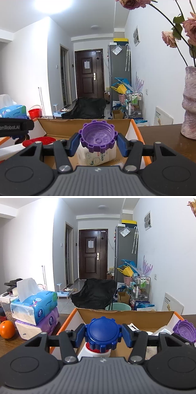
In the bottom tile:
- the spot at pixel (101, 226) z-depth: 385 centimeters.
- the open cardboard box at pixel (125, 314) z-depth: 33 centimeters.
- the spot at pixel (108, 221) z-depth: 373 centimeters.
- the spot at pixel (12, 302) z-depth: 25 centimeters.
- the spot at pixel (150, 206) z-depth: 139 centimeters.
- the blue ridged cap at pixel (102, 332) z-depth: 13 centimeters.
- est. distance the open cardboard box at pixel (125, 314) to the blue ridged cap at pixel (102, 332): 22 centimeters.
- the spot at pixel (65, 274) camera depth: 326 centimeters.
